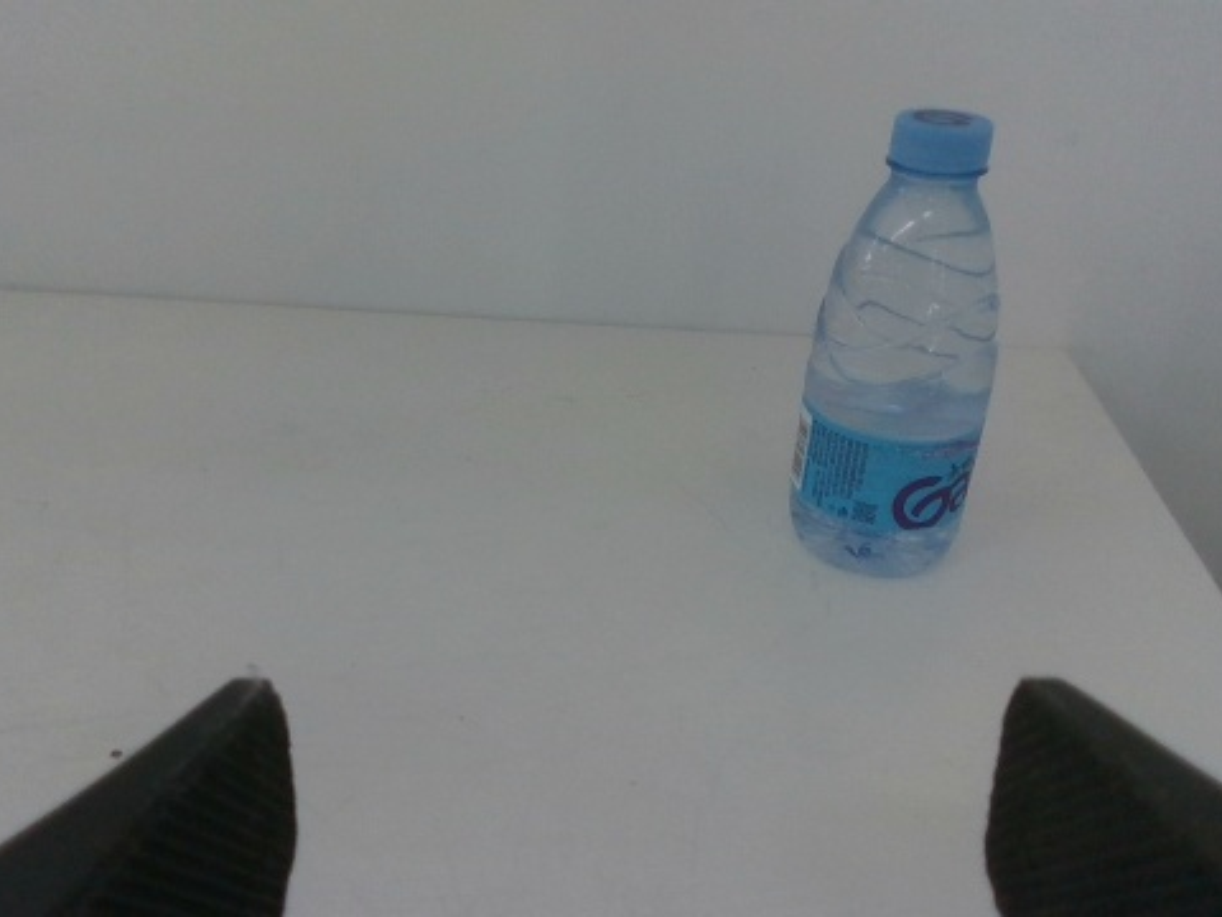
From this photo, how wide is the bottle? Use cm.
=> 6.0 centimetres
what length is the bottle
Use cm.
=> 16.4 centimetres
